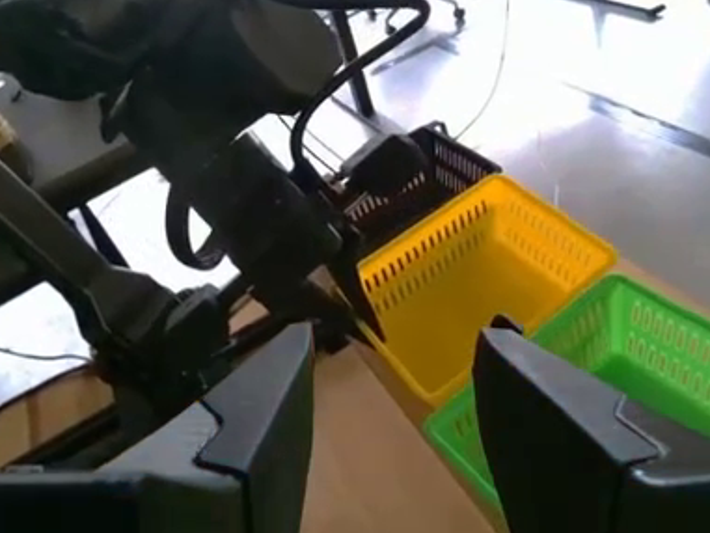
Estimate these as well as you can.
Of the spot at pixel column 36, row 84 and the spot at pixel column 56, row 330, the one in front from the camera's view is the spot at pixel column 36, row 84.
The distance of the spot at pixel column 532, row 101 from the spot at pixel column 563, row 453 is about 276.4 cm.
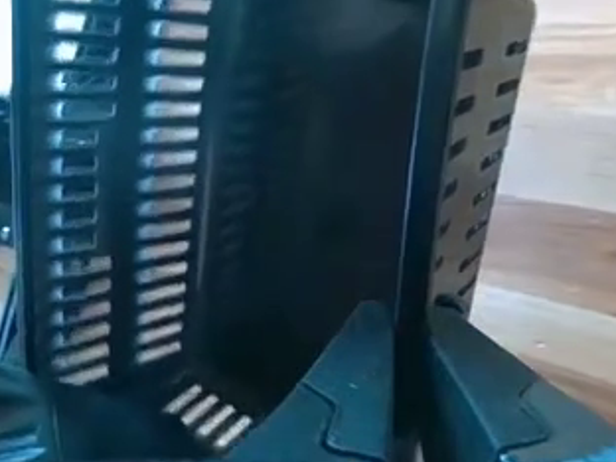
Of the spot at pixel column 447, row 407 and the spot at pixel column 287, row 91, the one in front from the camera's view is the spot at pixel column 447, row 407.
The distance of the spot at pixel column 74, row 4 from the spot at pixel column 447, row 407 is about 13.6 cm.
